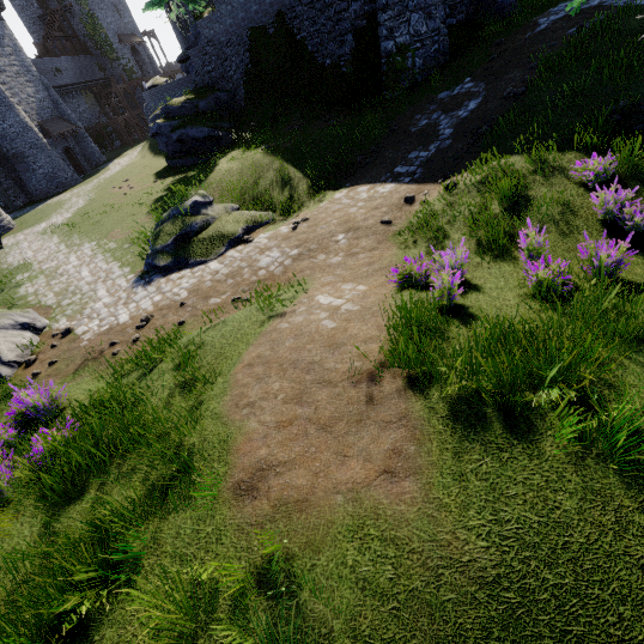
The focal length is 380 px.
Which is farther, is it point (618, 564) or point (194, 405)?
point (194, 405)

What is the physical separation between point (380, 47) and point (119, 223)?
1427 cm

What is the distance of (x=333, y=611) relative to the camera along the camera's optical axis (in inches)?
115

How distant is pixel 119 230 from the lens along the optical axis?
1807 centimetres

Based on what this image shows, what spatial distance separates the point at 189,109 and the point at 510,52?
2134 cm

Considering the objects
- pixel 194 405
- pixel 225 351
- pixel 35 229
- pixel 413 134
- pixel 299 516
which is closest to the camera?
pixel 299 516

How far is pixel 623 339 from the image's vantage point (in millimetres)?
3835

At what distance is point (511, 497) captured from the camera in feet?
9.96

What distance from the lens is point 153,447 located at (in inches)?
187

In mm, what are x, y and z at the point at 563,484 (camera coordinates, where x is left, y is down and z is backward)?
(-1921, 1289, -2952)

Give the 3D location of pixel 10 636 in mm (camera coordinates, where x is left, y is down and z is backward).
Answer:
(2587, 2618, -3420)

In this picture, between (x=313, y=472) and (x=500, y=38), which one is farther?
(x=500, y=38)

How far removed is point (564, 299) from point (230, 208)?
11.6m

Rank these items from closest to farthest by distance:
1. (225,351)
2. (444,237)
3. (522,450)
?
(522,450) → (225,351) → (444,237)

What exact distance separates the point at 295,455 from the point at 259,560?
1.00 meters

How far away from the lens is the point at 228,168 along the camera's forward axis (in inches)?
713

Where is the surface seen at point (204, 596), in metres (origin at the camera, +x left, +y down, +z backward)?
(0.93, 2.19, -3.16)

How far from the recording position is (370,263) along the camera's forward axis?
8.14 m

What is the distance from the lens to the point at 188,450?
4.70 m

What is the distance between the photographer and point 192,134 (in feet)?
84.1

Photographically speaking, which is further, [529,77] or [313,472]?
[529,77]

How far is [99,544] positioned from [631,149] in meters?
9.33

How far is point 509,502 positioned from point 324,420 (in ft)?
6.58
